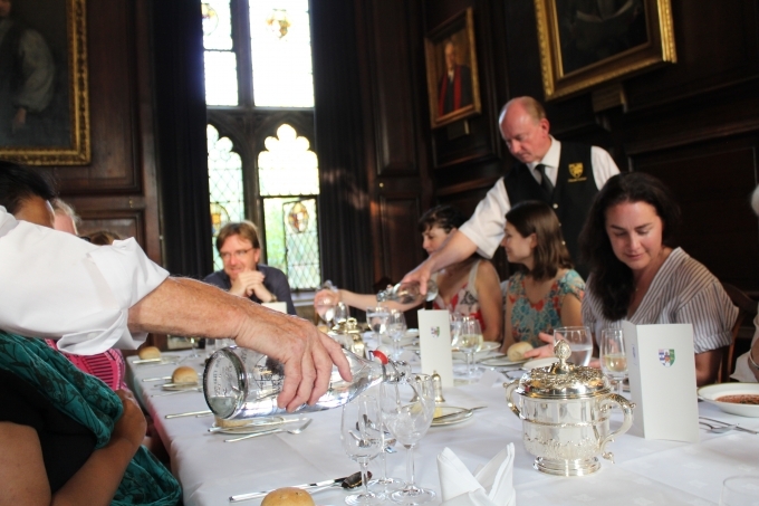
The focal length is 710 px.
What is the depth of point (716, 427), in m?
1.449
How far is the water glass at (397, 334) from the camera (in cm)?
267.4
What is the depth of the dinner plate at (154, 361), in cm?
333.0
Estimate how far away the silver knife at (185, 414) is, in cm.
193.2
